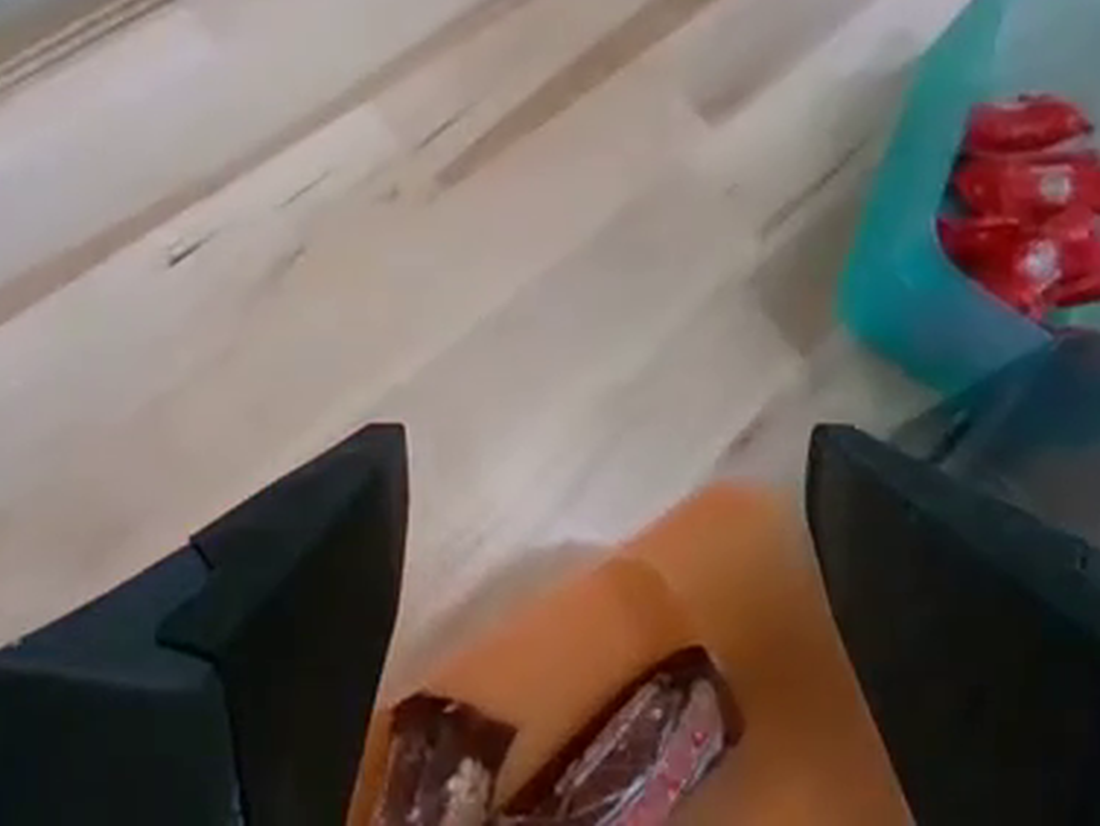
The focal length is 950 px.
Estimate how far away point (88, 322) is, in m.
0.284
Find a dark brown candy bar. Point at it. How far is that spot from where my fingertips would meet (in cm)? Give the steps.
Where the fingertips would meet: at (622, 474), depth ≈ 11.0 cm
Dark brown candy bar: at (447, 754), depth ≈ 25.1 cm
Forward = object depth − fingertip depth = 25.1 − 11.0 = 14.1 cm
Right of the fingertips ≈ -3.3 cm
Down from the fingertips ≈ 9.9 cm
Total distance = √(forward² + right² + down²) = √(14.1² + (-3.3)² + 9.9²) = 17.5 cm
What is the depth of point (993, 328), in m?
0.324
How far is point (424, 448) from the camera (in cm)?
30.5
